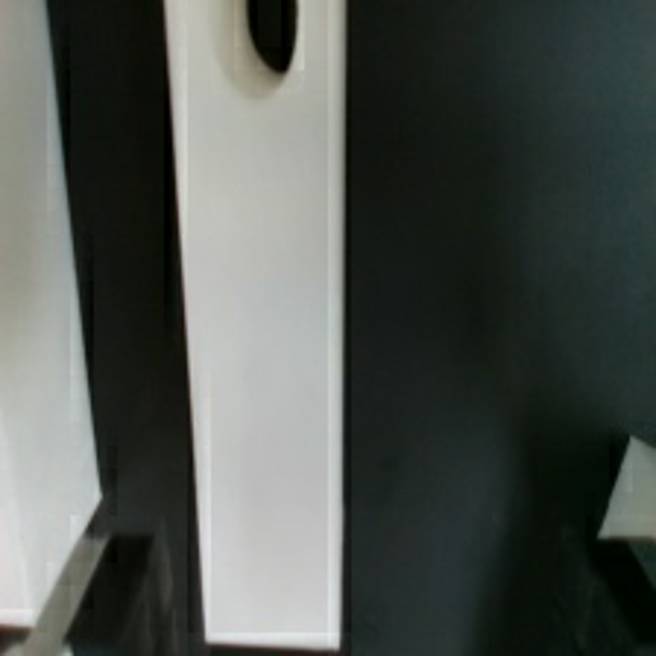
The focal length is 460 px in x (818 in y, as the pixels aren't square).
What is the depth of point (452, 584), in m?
0.136
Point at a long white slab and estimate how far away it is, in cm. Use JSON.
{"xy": [259, 352], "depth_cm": 9.1}
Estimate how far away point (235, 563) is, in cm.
10.1
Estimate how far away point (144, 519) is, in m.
0.137
